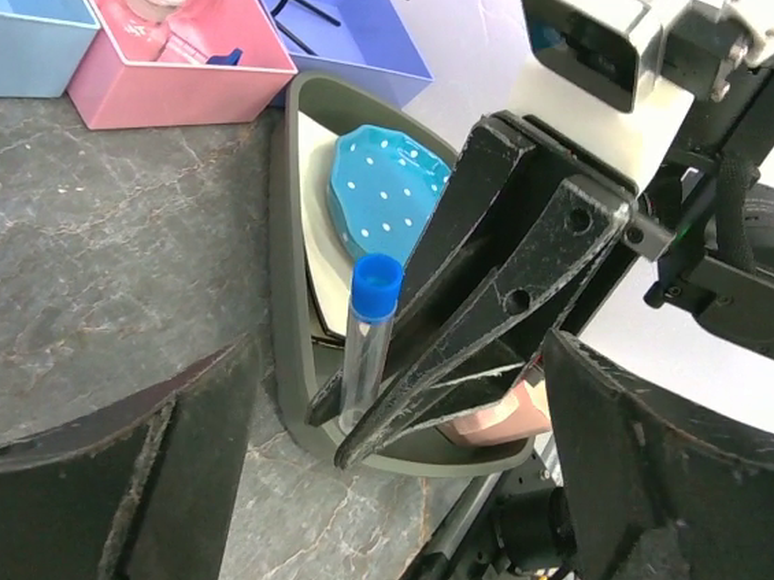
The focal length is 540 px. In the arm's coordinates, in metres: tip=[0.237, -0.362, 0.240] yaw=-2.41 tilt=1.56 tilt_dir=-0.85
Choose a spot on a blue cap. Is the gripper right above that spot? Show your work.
Blue cap: pixel (378, 274)
Where the gripper would land: (375, 363)
Error right in the image ~ -0.021 m
Error up in the image ~ 0.005 m
Image right, in the arm's axes = (cos(yaw), sin(yaw)) = (cos(-2.41), sin(-2.41)) = (-0.744, -0.668)
Image up, in the arm's axes = (-sin(yaw), cos(yaw)) = (0.668, -0.744)
Move = error right * image right + error up * image up = -0.021 * (-0.744, -0.668) + 0.005 * (0.668, -0.744) = (0.019, 0.010) m
New position = tip + move = (0.237, -0.362) + (0.019, 0.010) = (0.256, -0.352) m
Length of the move = sqrt(0.019**2 + 0.010**2) = 0.021 m
Lined up (within 0.02 m)? 0.021 >= 0.02, so no
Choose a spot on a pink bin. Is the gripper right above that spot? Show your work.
Pink bin: pixel (117, 92)
Where the gripper would land: (375, 363)
Error right in the image ~ -0.092 m
Error up in the image ~ 0.225 m
Image right, in the arm's axes = (cos(yaw), sin(yaw)) = (cos(-2.41), sin(-2.41)) = (-0.744, -0.668)
Image up, in the arm's axes = (-sin(yaw), cos(yaw)) = (0.668, -0.744)
Move = error right * image right + error up * image up = -0.092 * (-0.744, -0.668) + 0.225 * (0.668, -0.744) = (0.219, -0.106) m
New position = tip + move = (0.237, -0.362) + (0.219, -0.106) = (0.456, -0.468) m
Length of the move = sqrt(0.219**2 + (-0.106)**2) = 0.243 m
Lined up (within 0.02 m)? 0.243 >= 0.02, so no
